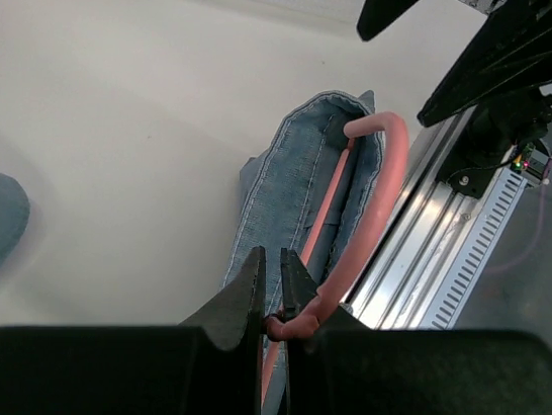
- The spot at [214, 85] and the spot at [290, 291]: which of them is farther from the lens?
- the spot at [214, 85]
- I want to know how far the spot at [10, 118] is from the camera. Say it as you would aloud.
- five hundred ninety-four millimetres
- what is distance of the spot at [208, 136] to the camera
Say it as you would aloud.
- five hundred eighty-nine millimetres
